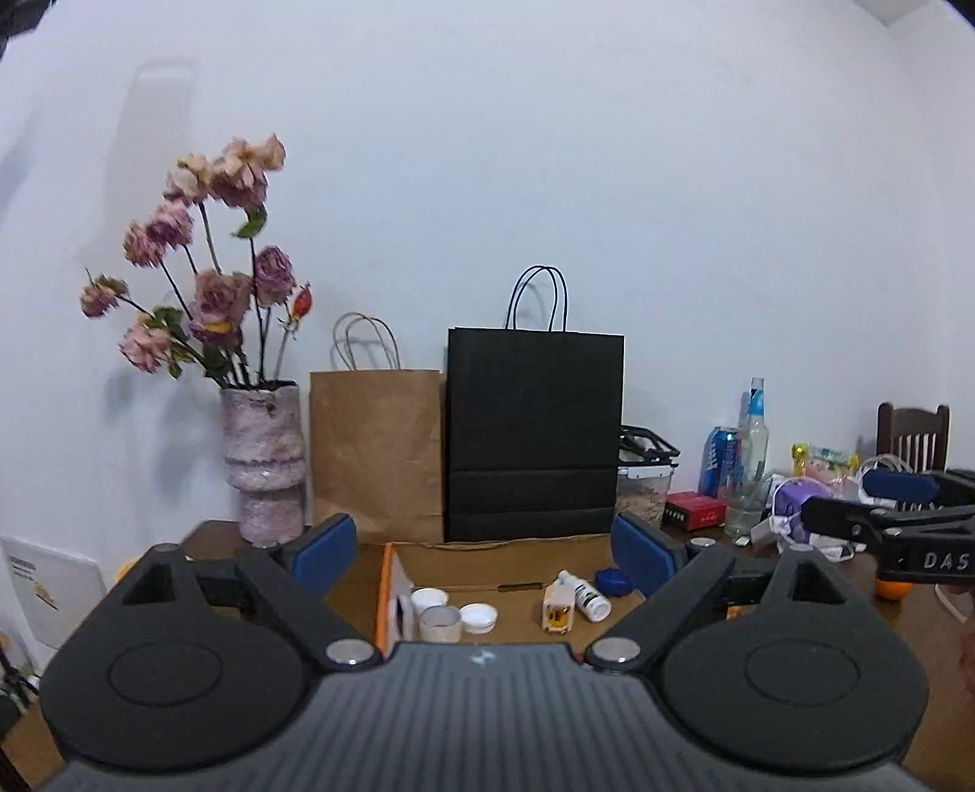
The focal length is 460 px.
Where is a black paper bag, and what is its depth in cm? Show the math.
Position in the image: (533, 399)
Opposite edges: (447, 434), (618, 436)
Span in pixels = sqrt((618 - 447)^2 + (436 - 434)^2) = 171 px
Physical span ≈ 25.2 cm
Distance = focal length * physical span / span in pixels = 460 * 25.2 / 171 = 67.8 cm
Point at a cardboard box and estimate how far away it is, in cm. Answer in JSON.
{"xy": [509, 576], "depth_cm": 54.3}
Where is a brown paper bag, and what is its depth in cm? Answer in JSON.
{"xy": [377, 457], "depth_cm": 65.8}
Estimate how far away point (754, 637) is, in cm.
5.6
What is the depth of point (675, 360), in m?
0.78
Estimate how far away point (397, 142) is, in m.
0.65
